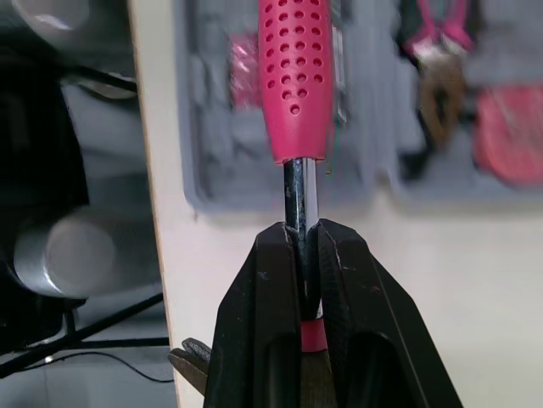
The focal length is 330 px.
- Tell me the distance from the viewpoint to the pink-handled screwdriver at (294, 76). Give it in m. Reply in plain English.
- The pink-handled screwdriver at (294, 76) has a depth from the camera of 0.096 m.
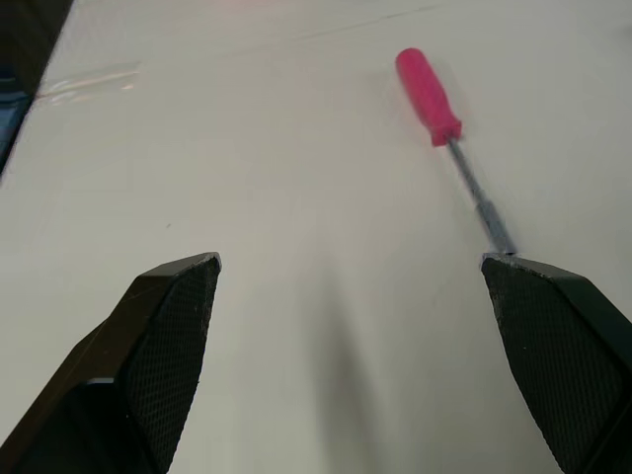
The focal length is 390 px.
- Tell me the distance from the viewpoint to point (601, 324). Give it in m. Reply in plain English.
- Point (601, 324) has a depth from the camera of 0.063 m.
